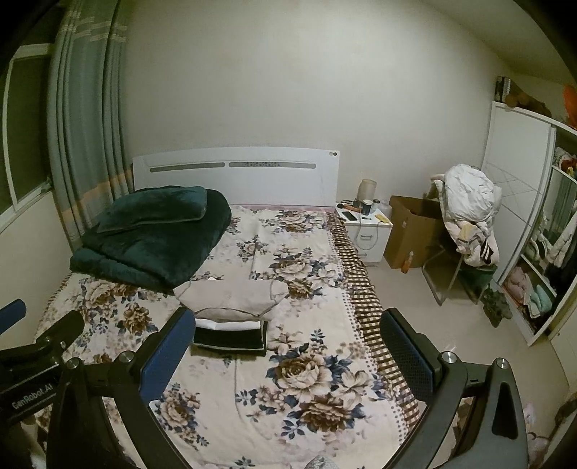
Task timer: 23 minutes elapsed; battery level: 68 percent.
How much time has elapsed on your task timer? The task timer shows 23 minutes elapsed.
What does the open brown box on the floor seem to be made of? Cardboard
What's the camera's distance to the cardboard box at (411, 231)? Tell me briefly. Estimated at 1.62 m.
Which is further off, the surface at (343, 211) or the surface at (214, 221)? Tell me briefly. The surface at (343, 211), I'd say.
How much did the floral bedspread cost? I can't tell what it cost from a photo.
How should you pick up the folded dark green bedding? Grip a thick fold firmly and lift slowly, supporting the bulk so it doesn't unfold or drag.
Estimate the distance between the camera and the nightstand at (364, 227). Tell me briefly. It's 1.62 m away.
